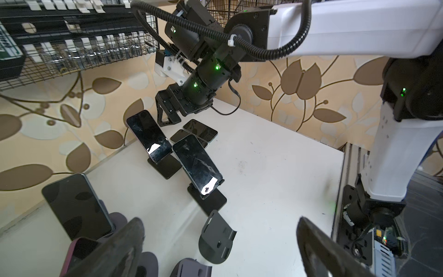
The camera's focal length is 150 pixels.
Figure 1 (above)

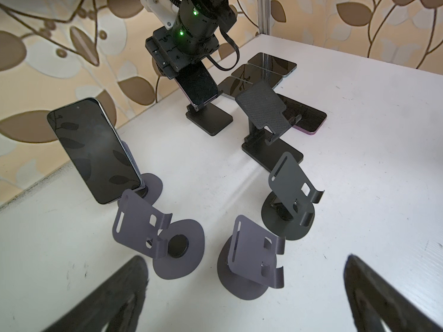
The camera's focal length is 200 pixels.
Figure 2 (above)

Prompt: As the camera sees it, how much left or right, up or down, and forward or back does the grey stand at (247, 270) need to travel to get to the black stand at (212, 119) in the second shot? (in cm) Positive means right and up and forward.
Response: [-8.5, 19.9, 26.9]

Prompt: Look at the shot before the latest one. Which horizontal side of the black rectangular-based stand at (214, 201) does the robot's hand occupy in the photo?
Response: right

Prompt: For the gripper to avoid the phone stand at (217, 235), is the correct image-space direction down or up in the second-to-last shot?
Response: up

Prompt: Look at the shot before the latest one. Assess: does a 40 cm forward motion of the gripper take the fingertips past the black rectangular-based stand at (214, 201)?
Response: yes

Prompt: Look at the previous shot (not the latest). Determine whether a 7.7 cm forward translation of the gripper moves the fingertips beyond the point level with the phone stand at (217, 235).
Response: no

